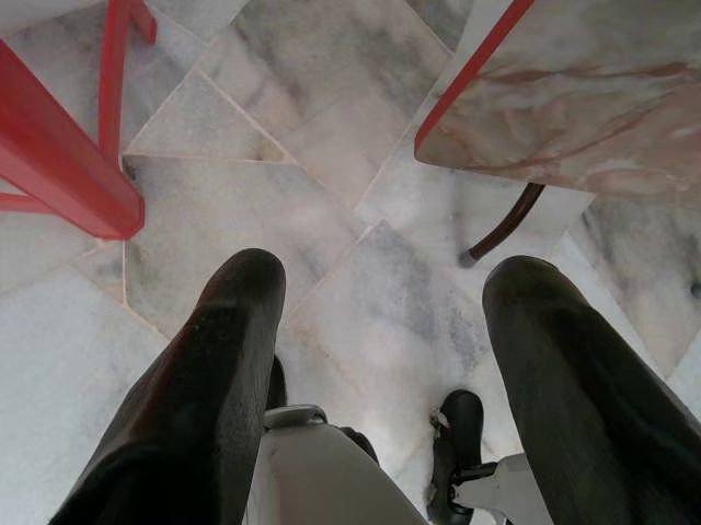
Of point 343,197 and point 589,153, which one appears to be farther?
point 343,197

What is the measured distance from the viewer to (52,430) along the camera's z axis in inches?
22.66

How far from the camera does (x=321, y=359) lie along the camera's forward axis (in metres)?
0.653

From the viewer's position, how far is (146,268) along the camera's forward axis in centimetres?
61.9

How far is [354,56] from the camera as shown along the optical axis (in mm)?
724

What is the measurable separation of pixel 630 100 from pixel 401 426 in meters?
0.513

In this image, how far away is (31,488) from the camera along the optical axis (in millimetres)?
565

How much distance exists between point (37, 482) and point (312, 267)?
44.4 centimetres

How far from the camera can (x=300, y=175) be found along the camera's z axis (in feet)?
2.234

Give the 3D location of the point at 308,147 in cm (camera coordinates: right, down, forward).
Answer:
(-6.8, -18.4, 68.9)

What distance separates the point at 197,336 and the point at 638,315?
2.923 ft

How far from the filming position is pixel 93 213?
0.517 meters

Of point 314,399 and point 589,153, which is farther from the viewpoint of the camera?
point 314,399

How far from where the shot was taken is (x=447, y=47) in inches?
30.07

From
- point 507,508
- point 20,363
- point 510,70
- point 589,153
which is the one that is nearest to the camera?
point 510,70

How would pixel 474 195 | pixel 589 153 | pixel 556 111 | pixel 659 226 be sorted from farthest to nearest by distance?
1. pixel 659 226
2. pixel 474 195
3. pixel 589 153
4. pixel 556 111

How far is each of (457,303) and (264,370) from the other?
64.9 centimetres

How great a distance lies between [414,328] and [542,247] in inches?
10.57

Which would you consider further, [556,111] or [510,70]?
[556,111]

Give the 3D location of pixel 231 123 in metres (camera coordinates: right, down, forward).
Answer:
(-0.180, -0.215, 0.669)

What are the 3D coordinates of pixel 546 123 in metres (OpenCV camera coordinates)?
(0.157, -0.117, 0.360)

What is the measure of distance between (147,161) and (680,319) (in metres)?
0.933

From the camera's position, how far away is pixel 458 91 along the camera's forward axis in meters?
0.339
